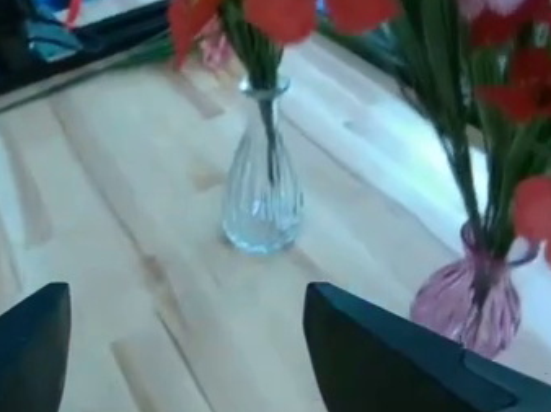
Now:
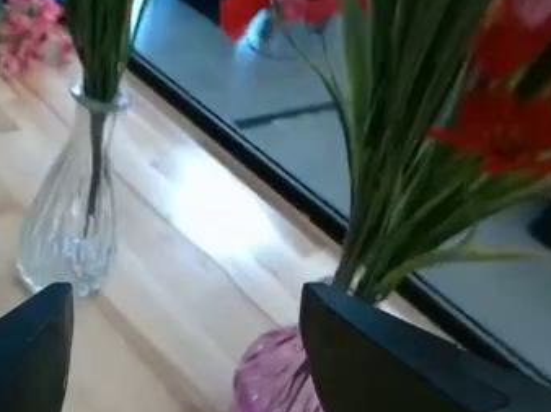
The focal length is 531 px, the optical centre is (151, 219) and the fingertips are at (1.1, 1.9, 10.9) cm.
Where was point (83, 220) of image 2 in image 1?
[268, 186]
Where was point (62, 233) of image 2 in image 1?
[252, 198]
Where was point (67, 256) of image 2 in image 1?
[258, 217]
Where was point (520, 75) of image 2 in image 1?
[539, 36]
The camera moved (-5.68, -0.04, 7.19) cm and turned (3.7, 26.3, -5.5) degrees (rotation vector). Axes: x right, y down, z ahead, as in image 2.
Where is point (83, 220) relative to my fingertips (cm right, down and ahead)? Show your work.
Same point in image 1: (268, 186)
Lens distortion: small
Corrected for the turn = (268, 186) rotated by (-3.7, -26.3, 5.5) degrees = (21, 220)
Parallax in x = 21 - 83 = -62 px
Pixels from centre = 21 - 151 = -130 px
Depth = (focal length × move right - pixels from centre × move ahead) / parallax = (531 × (-5.68) - (-130) × 7.19) / (-62) = (-3016.08 - (-934.7)) / (-62) = -2081.38 / (-62) = 33.6 cm
Right of the camera = (x - centre x) × depth / focal length = (83 - 151) × 33.6 / 531 = -4.3 cm
Down from the camera = (y - centre y) × depth / focal length = (220 - 219) × 33.6 / 531 = 0.1 cm
From the fingertips = (right, down, depth) - fingertips = (-4.3, 0.1, 33.6) - (1.1, 1.9, 10.9) = (-5.4, -1.8, 22.7) cm
Is that point where the fingertips would close? no
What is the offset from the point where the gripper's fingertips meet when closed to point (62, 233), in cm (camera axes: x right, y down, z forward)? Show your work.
Same point in image 1: (252, 198)
Lens distortion: small
Corrected for the turn = (252, 198) rotated by (-3.7, -26.3, 5.5) degrees = (4, 231)
Parallax in x = 4 - 62 = -58 px
Pixels from centre = 4 - 151 = -147 px
Depth = (focal length × move right - pixels from centre × move ahead) / parallax = (531 × (-5.68) - (-147) × 7.19) / (-58) = (-3016.08 - (-1056.93)) / (-58) = -1959.15 / (-58) = 33.8 cm
Right of the camera = (x - centre x) × depth / focal length = (62 - 151) × 33.8 / 531 = -5.7 cm
Down from the camera = (y - centre y) × depth / focal length = (233 - 219) × 33.8 / 531 = 0.9 cm
From the fingertips = (right, down, depth) - fingertips = (-5.7, 0.9, 33.8) - (1.1, 1.9, 10.9) = (-6.8, -1.0, 22.9) cm
Is that point where the fingertips would close? no
